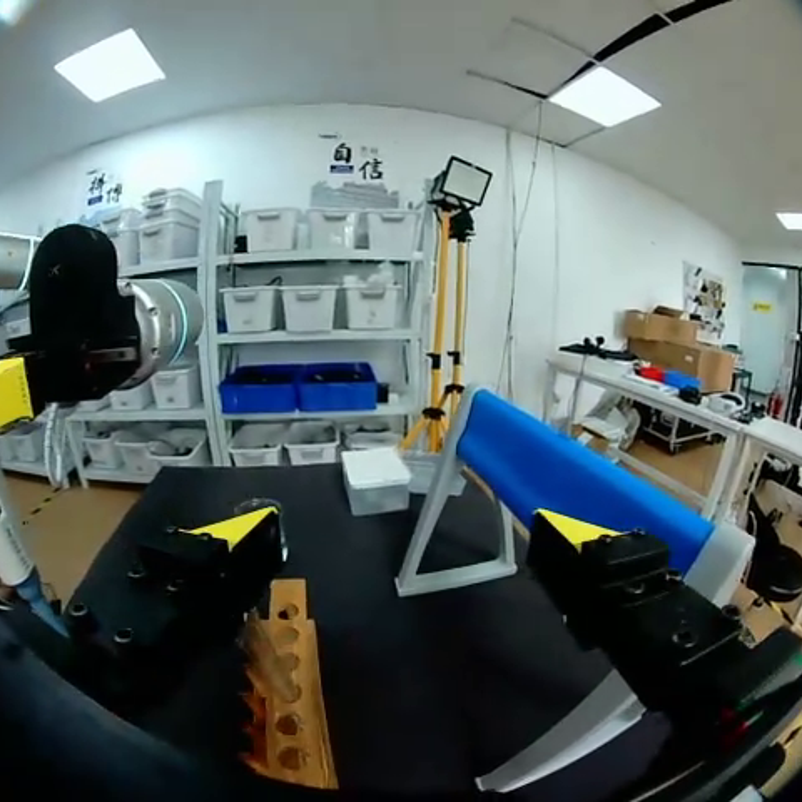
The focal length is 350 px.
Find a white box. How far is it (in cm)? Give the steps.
Location: (376, 475)
Edges: (346, 484), (409, 476)
Size in the image = √((409 − 346)² + (484 − 476)²) = 64 px
Actual size ≈ 10.6 cm
Depth = focal length × actual size ÷ size in the image = 350 × 10.6 ÷ 64 = 58.0 cm
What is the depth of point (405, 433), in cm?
250.0
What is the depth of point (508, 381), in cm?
268.0
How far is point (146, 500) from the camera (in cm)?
52.2
